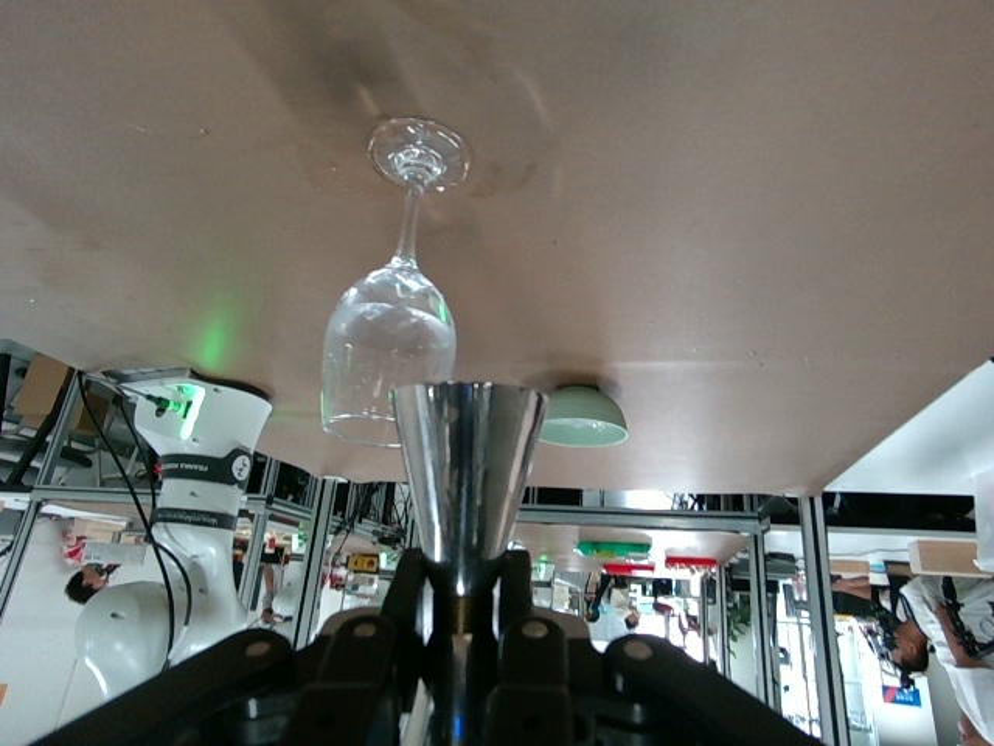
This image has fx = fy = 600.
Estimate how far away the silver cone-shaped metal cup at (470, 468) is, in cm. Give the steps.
Real span ≈ 5.0 cm
Edges: (470, 383), (470, 594)
Apparent span = 594 - 383 = 211 px
Distance = focal length * real span / apparent span = 600 * 5.0 / 211 = 14.2 cm
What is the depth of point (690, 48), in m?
0.32
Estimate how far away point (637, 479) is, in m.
1.34
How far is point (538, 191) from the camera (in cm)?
43.5
